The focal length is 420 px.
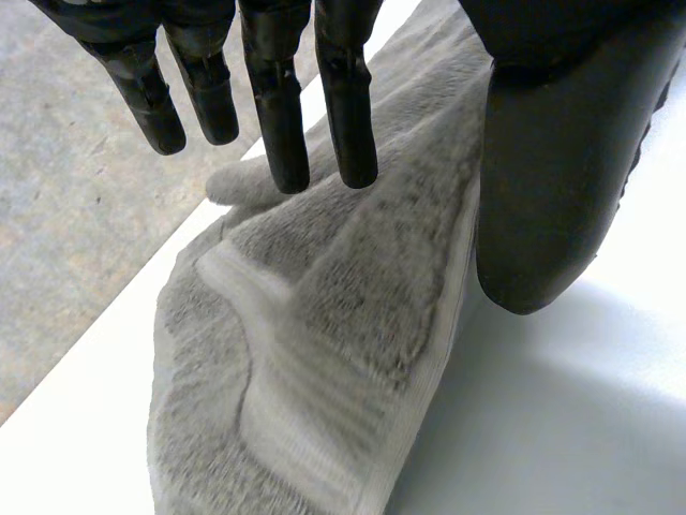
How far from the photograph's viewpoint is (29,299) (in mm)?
523

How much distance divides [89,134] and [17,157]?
0.272 feet

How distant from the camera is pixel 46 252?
1.727 feet

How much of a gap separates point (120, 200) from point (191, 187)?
0.10 metres

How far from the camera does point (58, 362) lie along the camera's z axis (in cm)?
54.3

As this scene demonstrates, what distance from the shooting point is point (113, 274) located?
0.57 m

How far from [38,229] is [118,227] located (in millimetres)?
89

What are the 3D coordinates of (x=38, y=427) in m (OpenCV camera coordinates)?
(-0.336, 0.183, 0.458)

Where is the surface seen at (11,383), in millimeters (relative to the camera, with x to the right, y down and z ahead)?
(-417, 153, 522)

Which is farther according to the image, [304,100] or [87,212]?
[304,100]

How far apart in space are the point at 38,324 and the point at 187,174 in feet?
0.90

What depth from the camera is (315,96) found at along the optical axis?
23.87 inches

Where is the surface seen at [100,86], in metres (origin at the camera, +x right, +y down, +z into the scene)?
(-0.313, -0.225, 0.536)

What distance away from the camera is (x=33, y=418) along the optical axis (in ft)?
1.56

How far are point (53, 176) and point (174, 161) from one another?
14.7 centimetres

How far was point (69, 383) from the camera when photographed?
487 mm

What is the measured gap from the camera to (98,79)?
53.3 centimetres

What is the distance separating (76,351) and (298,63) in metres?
0.53

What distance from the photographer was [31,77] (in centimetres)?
49.8

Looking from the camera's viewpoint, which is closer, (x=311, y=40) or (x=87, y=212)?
(x=87, y=212)
